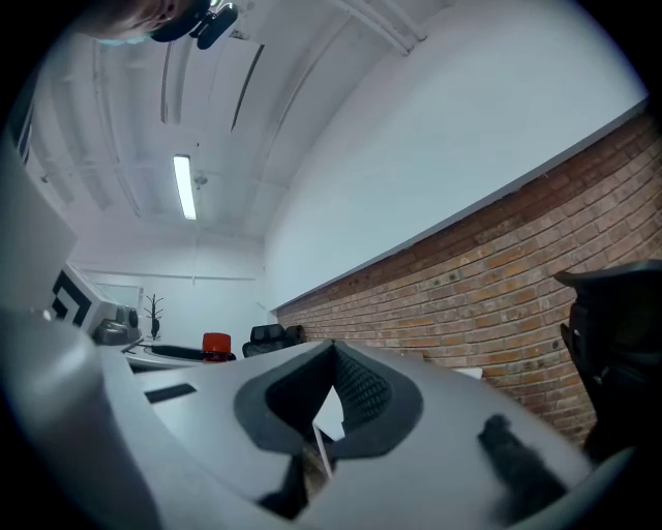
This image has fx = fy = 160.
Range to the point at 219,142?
139.4 cm

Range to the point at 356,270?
108.4 cm

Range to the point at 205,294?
251.3 cm

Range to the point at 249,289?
306.4 cm

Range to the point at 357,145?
103.1 cm

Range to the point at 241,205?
250.9 cm

